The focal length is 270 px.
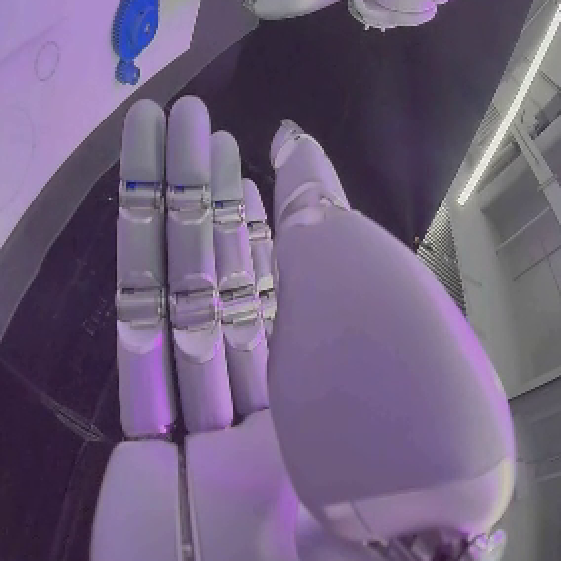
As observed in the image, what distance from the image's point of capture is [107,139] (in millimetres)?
259

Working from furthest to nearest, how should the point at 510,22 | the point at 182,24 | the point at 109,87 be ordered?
the point at 510,22 > the point at 182,24 > the point at 109,87

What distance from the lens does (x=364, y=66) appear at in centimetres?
89.2

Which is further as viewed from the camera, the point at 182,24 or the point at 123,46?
the point at 182,24

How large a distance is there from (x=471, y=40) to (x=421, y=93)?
34.4 cm

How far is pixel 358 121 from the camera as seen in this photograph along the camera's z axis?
3.347 ft

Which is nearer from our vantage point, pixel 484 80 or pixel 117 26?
pixel 117 26

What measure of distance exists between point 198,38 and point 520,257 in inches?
123.65

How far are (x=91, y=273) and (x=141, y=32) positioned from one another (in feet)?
1.995

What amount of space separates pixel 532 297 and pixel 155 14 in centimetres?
310.5

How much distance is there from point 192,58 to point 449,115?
1.153 m

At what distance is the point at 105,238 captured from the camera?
66.5cm

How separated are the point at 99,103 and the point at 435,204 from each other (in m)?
1.417

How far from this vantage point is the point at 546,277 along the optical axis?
1.786m

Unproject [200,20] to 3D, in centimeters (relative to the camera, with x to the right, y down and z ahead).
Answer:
(-13.4, -30.6, 31.7)

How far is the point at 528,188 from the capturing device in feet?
6.164

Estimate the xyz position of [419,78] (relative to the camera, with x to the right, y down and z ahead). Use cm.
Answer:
(58.7, -69.9, 89.8)

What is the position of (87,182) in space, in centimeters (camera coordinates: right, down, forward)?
(-22.6, -8.2, 25.8)

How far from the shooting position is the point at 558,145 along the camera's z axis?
1639 mm

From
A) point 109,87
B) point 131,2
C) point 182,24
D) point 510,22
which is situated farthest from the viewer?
point 510,22

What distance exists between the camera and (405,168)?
1.115 m

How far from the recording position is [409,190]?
1.173 metres
